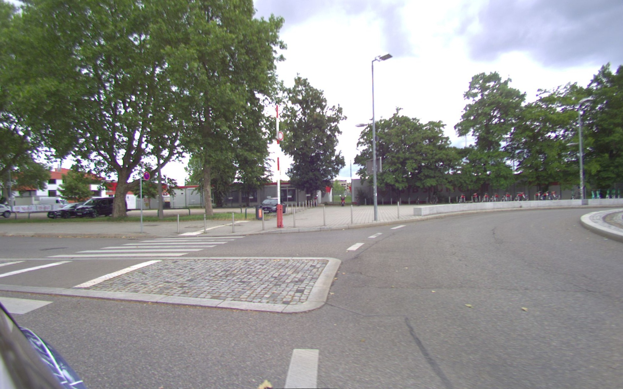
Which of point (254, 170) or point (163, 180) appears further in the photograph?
point (163, 180)

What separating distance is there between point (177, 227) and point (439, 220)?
15535 millimetres

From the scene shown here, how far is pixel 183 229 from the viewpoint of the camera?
18.7 meters

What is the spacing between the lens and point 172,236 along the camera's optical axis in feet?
52.9

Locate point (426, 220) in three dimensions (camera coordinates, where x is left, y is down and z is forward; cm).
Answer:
(-661, 147, 1788)

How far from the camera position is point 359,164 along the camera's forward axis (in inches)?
1595

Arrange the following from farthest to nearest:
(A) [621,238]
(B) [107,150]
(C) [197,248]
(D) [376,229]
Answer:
(B) [107,150] > (D) [376,229] > (C) [197,248] > (A) [621,238]

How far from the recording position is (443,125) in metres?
40.1

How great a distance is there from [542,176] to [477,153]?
285 inches

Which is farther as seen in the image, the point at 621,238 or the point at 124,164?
the point at 124,164

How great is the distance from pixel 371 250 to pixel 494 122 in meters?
38.0

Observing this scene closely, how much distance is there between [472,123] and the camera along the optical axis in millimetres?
38755

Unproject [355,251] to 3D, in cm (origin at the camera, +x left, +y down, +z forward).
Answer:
(-141, 161, 926)

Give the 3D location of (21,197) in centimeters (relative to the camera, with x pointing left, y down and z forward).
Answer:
(5050, 68, 5731)

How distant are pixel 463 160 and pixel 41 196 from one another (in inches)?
3223

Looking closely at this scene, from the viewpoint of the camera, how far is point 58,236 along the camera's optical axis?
16.6 meters

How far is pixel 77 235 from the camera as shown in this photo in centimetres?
1689

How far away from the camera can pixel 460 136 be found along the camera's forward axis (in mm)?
40952

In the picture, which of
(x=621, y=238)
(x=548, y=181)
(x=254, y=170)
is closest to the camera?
(x=621, y=238)

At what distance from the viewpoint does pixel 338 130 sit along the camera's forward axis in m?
41.7

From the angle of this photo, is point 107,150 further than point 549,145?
No

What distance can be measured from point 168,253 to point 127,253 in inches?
60.7

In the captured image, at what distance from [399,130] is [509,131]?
11.9m
